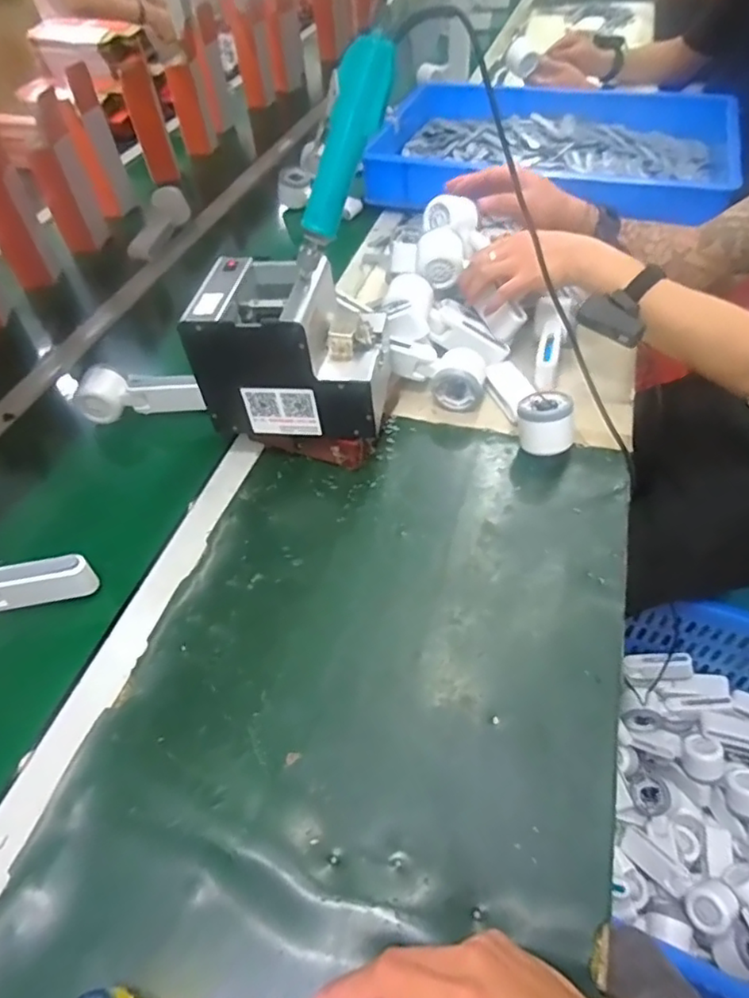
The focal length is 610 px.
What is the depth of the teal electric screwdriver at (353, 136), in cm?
53.0
